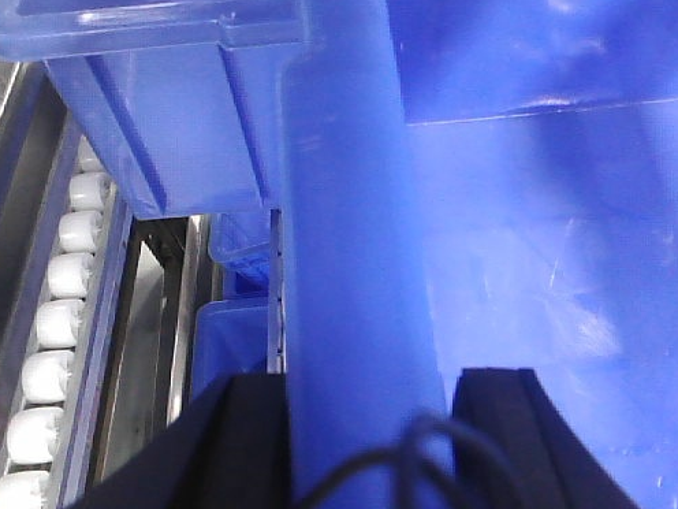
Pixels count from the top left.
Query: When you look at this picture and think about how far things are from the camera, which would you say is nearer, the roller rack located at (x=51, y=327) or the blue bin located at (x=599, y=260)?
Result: blue bin
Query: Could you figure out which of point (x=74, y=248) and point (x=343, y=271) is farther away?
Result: point (x=74, y=248)
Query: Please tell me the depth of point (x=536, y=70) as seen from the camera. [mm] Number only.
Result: 299
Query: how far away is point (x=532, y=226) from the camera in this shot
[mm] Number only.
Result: 301
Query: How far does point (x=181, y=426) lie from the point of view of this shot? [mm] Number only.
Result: 98
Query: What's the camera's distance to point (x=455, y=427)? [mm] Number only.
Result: 97
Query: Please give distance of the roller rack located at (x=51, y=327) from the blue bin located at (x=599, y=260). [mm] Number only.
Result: 337
